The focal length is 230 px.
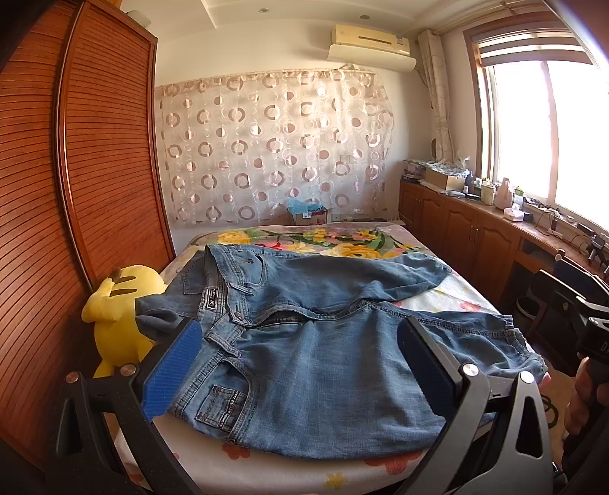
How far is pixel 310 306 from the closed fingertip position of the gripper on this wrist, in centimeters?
28.6

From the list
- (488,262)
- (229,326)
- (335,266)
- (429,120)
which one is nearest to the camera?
(229,326)

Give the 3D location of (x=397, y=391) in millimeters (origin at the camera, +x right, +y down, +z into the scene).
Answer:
(119, 165, 231)

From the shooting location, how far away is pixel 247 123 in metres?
1.812

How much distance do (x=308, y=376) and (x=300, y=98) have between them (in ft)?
6.983

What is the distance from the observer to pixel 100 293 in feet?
1.604

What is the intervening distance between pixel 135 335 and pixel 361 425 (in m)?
0.550

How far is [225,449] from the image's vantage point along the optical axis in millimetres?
188

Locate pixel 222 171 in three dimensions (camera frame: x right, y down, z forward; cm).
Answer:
(-68.6, -75.4, 198.1)

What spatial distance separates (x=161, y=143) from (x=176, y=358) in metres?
2.388

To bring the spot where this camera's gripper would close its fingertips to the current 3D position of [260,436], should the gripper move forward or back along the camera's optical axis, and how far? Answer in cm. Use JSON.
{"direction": "forward", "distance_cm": 6.3}

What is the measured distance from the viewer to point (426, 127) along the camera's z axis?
189.1 centimetres

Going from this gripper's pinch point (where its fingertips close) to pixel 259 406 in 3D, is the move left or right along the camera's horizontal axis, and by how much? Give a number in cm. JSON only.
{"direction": "left", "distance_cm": 4.5}

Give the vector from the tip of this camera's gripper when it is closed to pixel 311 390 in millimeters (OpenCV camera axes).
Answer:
(16, 133, 127)

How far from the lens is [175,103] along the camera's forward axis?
1631mm

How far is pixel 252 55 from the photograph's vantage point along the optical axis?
152.6cm

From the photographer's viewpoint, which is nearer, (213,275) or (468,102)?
(213,275)

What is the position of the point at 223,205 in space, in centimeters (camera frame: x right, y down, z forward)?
(-69.8, -46.0, 211.4)

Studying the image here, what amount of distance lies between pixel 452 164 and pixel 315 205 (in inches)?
52.76

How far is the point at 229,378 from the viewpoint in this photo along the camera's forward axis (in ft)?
0.902

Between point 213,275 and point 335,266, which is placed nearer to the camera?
point 213,275

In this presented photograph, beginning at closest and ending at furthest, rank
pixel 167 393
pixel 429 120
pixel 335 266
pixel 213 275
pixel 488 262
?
pixel 167 393 → pixel 213 275 → pixel 335 266 → pixel 488 262 → pixel 429 120

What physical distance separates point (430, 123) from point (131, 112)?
2512 mm

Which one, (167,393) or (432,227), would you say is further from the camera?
(432,227)

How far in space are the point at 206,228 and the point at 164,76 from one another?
1.649 m

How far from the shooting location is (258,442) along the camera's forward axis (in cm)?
18.7

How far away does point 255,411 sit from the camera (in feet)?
0.738
